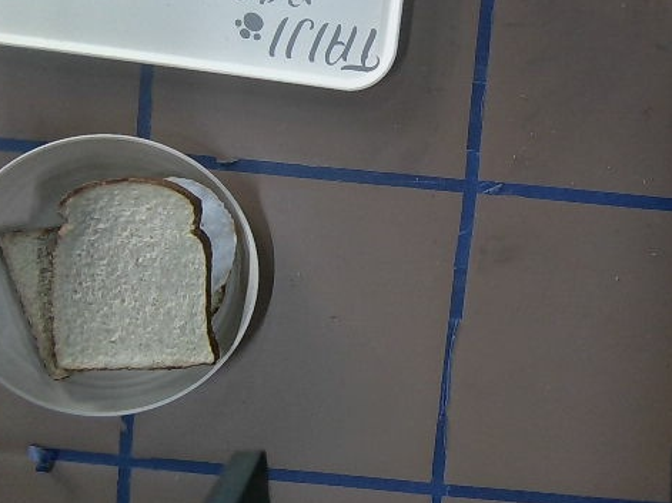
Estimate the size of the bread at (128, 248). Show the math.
Actual span ≈ 13.4 cm
Endpoints: (123, 180), (137, 368)
Span in pixels = √((137 - 123)² + (368 - 180)²) = 189 px
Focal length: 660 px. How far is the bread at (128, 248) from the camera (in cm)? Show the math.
Distance from the camera = focal length × actual span / span in pixels = 660 × 13.4 / 189 = 46.8 cm
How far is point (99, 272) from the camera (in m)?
0.470
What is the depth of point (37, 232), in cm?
48.3
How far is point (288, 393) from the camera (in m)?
0.503
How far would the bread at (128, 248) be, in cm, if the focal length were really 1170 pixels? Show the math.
Distance from the camera = focal length × actual span / span in pixels = 1170 × 13.4 / 189 = 83.0 cm
